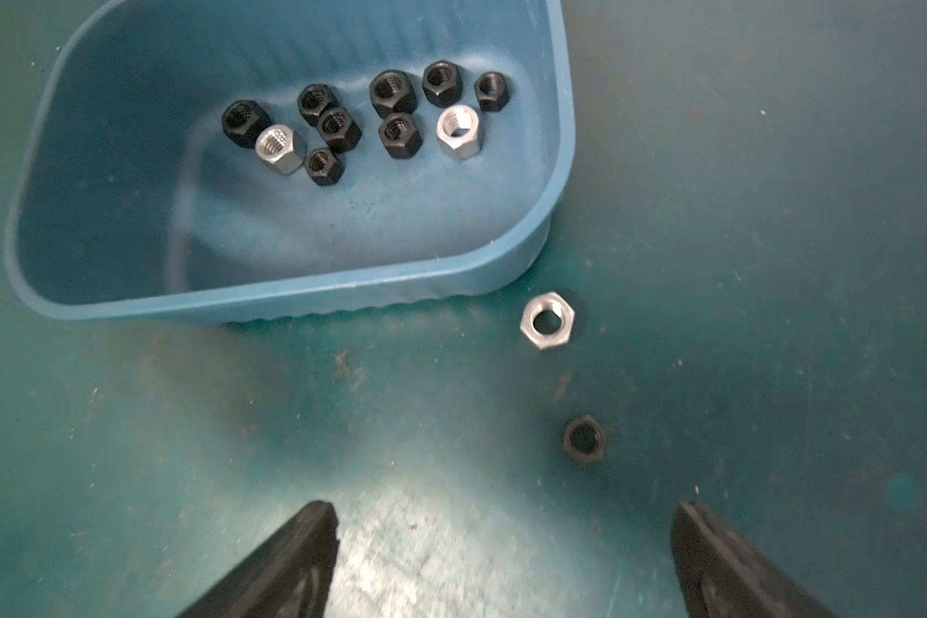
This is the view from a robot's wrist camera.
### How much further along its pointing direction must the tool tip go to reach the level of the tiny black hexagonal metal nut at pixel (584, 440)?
around 2.6 in

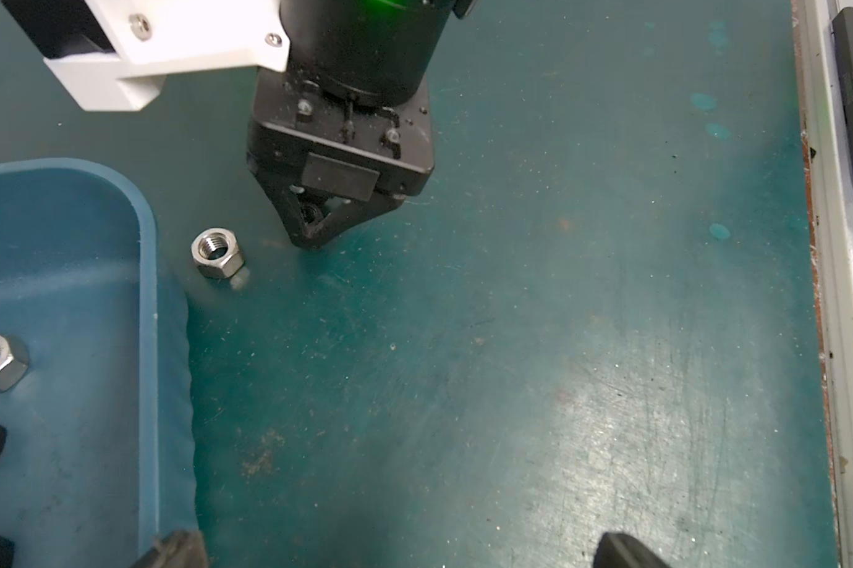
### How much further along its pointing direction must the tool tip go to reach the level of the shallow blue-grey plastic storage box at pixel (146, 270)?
around 3.3 in

